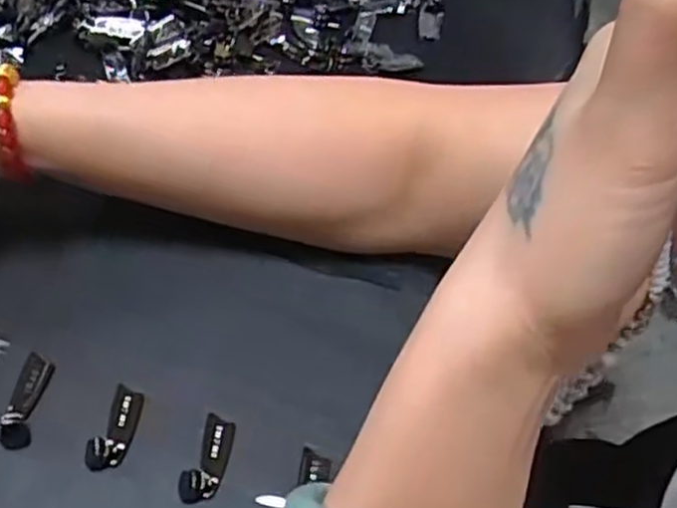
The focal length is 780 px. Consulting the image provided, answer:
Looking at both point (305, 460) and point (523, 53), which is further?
point (523, 53)

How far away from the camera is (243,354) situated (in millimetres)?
346

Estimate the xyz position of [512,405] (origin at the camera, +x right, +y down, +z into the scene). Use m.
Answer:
(0.041, 0.036, 0.189)

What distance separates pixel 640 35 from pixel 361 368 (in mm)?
223

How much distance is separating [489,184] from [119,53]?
0.768ft

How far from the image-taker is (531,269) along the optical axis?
0.570 ft

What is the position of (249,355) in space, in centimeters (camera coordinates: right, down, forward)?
(-4.0, 4.5, 34.7)

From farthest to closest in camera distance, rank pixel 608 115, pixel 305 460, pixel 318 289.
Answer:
1. pixel 318 289
2. pixel 305 460
3. pixel 608 115

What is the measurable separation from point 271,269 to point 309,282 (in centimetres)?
1.9

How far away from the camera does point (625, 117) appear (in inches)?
6.16

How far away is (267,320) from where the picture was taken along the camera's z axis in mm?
361

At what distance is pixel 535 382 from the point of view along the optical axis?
0.19 m

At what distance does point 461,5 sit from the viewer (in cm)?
50.9

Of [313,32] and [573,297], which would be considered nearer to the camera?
[573,297]

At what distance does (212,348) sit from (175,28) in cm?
21.0

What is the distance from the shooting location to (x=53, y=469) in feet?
1.01

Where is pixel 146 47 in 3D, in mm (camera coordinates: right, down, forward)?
(-111, -120, 443)

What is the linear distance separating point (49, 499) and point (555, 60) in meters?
0.37

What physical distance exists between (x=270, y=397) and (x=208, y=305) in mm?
55

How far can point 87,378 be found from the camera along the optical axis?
0.33m

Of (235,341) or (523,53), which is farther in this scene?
(523,53)

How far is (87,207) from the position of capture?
371mm

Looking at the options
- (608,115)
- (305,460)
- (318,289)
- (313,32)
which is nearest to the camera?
(608,115)
